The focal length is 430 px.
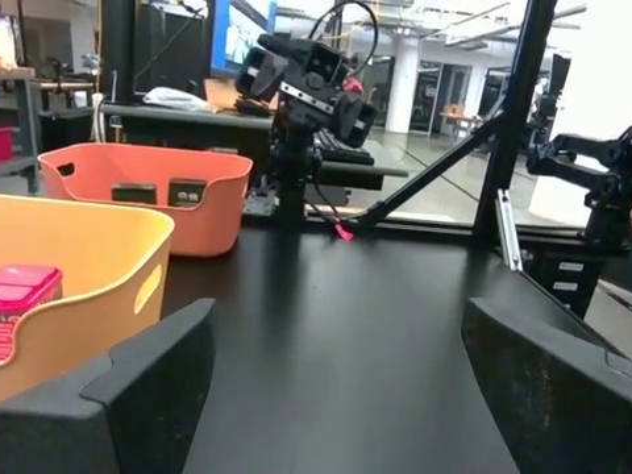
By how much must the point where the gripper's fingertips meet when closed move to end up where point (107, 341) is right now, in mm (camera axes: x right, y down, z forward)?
(-140, 47, 157)

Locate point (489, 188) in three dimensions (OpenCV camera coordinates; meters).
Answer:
(0.308, -0.085, 0.770)

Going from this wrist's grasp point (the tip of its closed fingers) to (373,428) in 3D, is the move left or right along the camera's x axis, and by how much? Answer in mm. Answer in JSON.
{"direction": "right", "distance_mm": 37}

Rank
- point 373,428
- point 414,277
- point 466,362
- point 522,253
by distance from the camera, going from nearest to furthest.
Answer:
1. point 373,428
2. point 466,362
3. point 414,277
4. point 522,253

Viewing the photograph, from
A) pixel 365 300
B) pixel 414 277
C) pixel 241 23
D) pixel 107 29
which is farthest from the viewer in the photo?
pixel 241 23

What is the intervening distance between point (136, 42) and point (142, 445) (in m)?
1.25

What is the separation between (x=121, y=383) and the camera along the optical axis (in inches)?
2.43

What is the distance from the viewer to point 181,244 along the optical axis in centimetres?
57.6

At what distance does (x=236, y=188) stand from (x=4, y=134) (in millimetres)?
3143

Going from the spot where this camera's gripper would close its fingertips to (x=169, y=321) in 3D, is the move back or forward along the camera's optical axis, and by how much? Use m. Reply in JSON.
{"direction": "back", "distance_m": 0.022}

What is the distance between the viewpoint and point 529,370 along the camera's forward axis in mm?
81

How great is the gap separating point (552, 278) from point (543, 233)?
8.7 cm

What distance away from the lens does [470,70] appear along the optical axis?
172.36 inches

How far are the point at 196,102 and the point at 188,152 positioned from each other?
553 millimetres

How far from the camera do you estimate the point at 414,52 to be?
436.4 cm

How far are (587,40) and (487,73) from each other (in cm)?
83.4

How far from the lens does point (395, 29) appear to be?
438.5 cm

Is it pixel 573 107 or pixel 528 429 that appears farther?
pixel 573 107

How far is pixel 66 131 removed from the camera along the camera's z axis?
389.7 cm

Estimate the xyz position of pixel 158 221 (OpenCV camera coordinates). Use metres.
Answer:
(-0.143, -0.014, 0.382)

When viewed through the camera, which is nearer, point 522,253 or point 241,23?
point 522,253

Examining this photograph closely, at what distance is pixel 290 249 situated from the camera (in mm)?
656

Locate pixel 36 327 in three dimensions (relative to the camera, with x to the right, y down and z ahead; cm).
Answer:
(-15.3, 4.9, 22.6)

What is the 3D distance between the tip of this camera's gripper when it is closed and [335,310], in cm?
39.3

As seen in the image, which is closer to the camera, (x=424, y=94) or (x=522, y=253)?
(x=522, y=253)

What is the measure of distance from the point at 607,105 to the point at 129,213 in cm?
445.1

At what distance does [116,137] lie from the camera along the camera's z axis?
3.678ft
